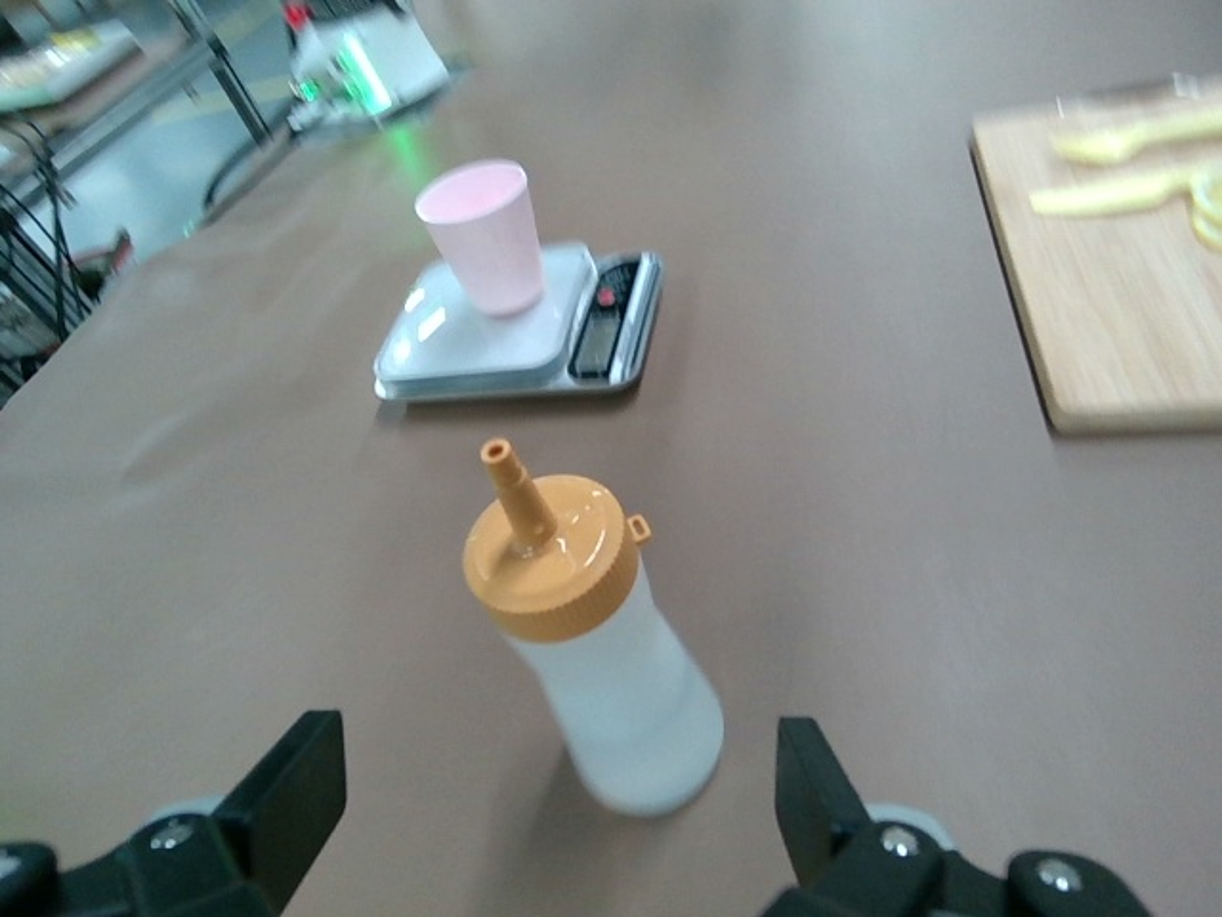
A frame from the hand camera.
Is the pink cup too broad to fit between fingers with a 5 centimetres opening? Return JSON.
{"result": true}
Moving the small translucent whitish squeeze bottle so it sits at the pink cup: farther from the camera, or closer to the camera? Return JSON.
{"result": "farther"}
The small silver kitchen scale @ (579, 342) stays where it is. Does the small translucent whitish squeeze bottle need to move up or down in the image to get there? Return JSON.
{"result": "up"}
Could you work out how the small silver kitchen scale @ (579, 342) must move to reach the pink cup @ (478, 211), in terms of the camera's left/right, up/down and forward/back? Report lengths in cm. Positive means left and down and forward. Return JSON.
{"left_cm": 6.9, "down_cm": -8.9, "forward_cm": -1.1}
